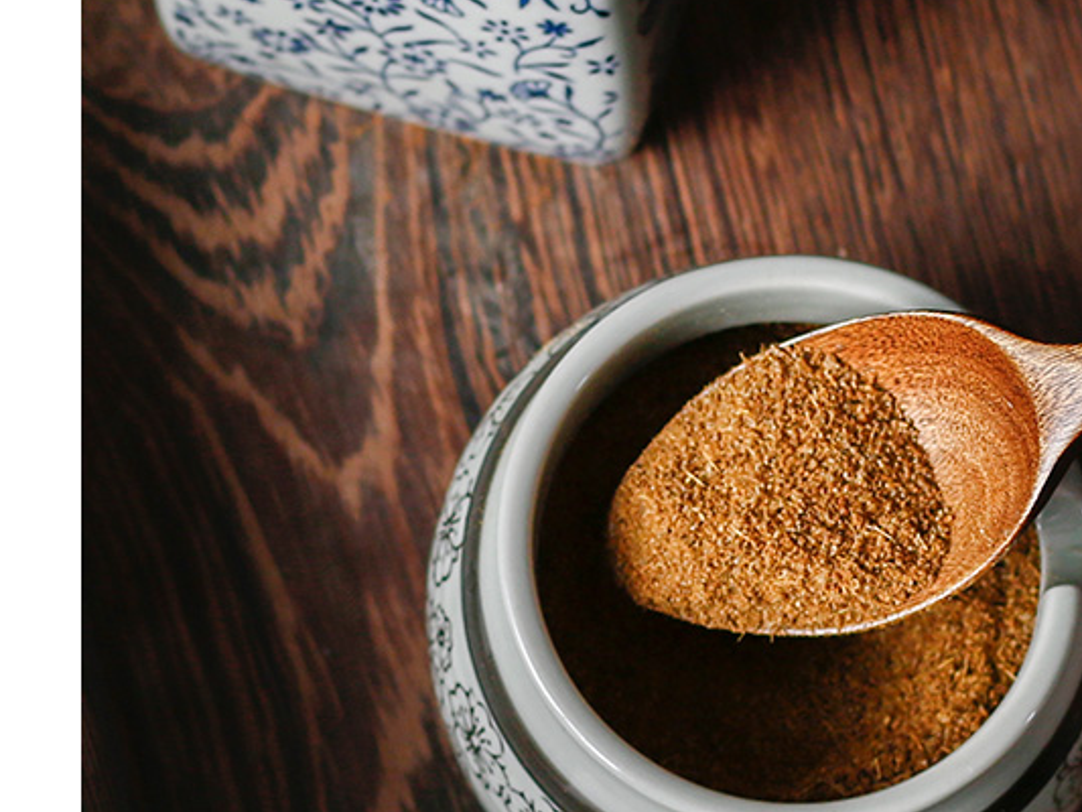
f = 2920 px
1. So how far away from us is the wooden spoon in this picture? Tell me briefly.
39 cm, roughly.
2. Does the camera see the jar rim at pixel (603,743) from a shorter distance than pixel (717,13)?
yes
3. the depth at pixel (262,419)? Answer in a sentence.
It's 45 cm away.
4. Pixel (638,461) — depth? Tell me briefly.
About 41 cm.
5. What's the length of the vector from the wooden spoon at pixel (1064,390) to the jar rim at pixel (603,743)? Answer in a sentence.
My estimate is 8 cm.
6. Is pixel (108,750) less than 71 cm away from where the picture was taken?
yes
